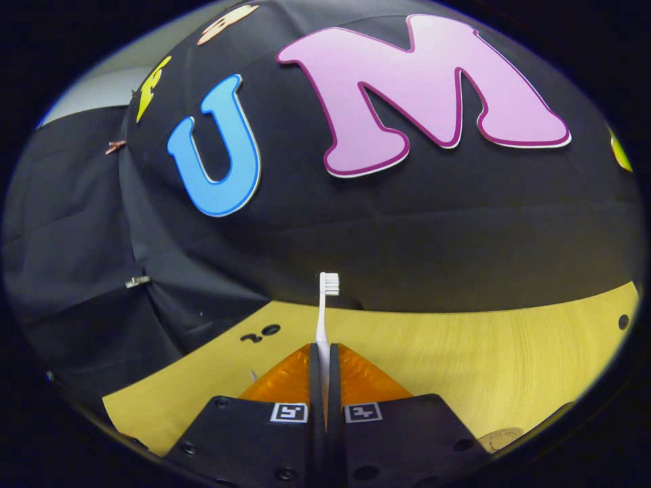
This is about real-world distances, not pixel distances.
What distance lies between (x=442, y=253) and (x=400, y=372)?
21.1 cm

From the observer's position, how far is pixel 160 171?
0.463 metres

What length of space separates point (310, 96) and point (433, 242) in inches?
11.43

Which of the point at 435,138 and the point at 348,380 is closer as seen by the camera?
the point at 348,380

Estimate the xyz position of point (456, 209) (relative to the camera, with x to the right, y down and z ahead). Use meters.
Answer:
(0.169, -0.051, 0.242)

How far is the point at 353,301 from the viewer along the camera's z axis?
1.430ft

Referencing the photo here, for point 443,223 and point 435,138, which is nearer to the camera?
point 435,138

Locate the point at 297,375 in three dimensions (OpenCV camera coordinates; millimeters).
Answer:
(-14, 76, 93)

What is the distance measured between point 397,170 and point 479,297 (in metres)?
0.265

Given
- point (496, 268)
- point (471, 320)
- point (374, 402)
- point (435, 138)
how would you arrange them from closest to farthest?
1. point (374, 402)
2. point (435, 138)
3. point (496, 268)
4. point (471, 320)

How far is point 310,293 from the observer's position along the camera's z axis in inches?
19.07

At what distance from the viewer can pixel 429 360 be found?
26.2cm

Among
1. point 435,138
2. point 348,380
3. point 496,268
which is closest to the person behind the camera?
point 348,380

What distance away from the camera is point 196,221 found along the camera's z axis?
50.4 cm

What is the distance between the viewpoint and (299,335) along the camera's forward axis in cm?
43.1

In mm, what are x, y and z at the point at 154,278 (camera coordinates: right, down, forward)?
(-664, 146, 649)

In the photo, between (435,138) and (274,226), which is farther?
(274,226)

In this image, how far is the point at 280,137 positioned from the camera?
295 millimetres

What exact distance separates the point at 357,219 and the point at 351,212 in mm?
14

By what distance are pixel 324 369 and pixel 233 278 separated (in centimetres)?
54.5

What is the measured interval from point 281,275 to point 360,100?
41.7cm

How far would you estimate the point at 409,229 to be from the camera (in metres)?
0.290

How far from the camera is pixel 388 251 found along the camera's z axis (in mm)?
325
